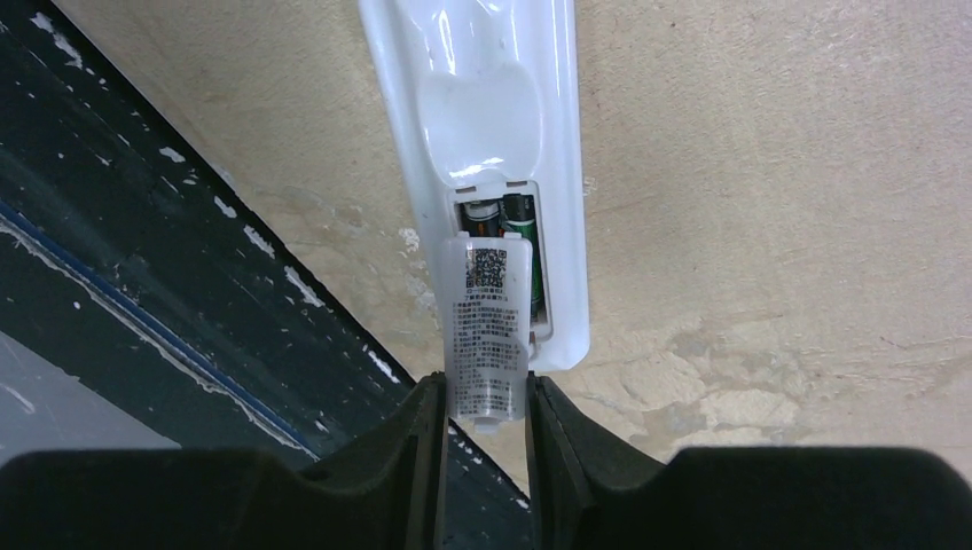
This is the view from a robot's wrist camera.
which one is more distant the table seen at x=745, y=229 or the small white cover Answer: That's the table.
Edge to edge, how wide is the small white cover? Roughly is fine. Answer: My estimate is 2 cm.
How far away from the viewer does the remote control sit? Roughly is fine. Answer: Approximately 11 cm.
